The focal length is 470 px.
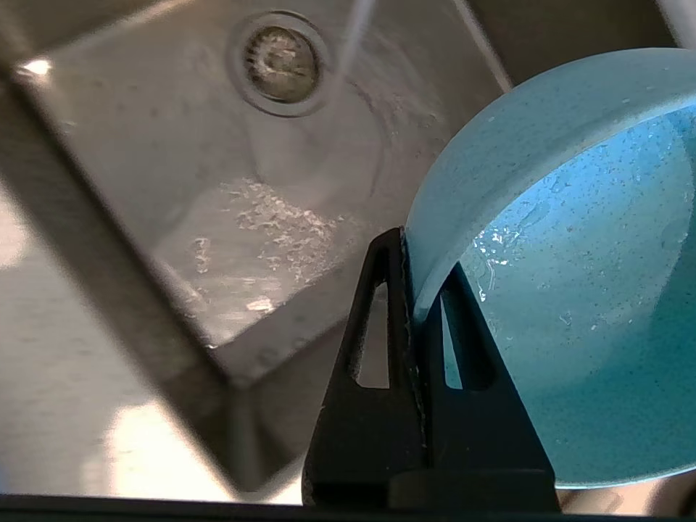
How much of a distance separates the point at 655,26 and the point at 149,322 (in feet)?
1.637

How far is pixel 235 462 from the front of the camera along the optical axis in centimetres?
32.3

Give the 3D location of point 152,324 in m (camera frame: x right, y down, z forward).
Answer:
(-0.153, 0.050, 0.373)

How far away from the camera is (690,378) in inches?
5.59

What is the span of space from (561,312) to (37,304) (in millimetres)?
258

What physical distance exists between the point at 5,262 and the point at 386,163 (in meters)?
0.397

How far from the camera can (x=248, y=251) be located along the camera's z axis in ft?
1.638

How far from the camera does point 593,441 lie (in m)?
0.141

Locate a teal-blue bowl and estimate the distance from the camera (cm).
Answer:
(618, 290), 16.2 cm

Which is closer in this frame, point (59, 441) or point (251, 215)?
point (59, 441)

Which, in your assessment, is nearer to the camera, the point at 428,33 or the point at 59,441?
the point at 59,441

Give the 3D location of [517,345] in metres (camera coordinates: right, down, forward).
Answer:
(0.060, 0.030, 0.165)

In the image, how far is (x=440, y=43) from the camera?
580 mm

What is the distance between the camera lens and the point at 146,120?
1.531ft

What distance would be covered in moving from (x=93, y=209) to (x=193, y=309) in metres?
0.130

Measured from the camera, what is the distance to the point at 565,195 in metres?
0.151

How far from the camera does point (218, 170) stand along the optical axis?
0.491 meters

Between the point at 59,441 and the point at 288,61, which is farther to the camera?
the point at 288,61
